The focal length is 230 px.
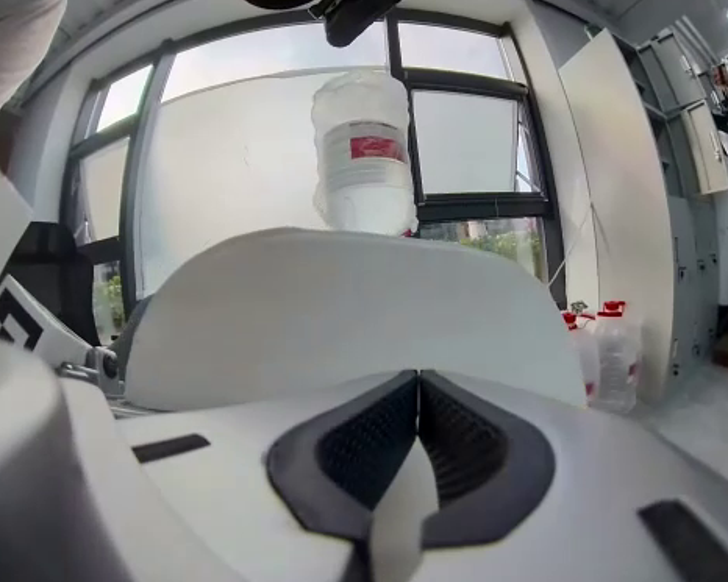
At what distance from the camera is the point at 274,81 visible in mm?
1100

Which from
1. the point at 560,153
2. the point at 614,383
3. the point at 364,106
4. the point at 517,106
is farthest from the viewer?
the point at 517,106

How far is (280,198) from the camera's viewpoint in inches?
47.41

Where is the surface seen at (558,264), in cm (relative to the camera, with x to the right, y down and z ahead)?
(117.6, -13.4, 112.5)

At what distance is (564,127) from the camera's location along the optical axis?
81.6 centimetres

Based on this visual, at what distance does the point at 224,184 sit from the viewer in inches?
47.14

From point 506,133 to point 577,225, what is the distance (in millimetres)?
785

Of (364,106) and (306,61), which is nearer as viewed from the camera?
(364,106)

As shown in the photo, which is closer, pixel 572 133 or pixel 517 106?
pixel 572 133

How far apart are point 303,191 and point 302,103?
0.541 meters

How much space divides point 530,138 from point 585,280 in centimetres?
96.8

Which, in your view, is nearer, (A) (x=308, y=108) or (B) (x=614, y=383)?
(B) (x=614, y=383)

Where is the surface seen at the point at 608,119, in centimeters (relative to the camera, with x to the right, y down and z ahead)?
(110.4, -78.4, 53.9)

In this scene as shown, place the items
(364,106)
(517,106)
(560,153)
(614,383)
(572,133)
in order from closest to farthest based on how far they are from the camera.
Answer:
(364,106) < (614,383) < (572,133) < (560,153) < (517,106)

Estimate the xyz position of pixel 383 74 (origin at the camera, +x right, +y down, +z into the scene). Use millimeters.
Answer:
(25, -589, 487)

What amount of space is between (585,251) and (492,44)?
173.1 cm

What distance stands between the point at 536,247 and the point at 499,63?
145.0cm

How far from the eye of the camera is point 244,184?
1.196 m

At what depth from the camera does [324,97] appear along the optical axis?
514 millimetres

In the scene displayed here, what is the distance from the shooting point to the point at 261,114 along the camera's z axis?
3.718 ft

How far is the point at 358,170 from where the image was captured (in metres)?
0.531

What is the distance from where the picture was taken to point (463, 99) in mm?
1095

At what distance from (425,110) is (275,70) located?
981mm
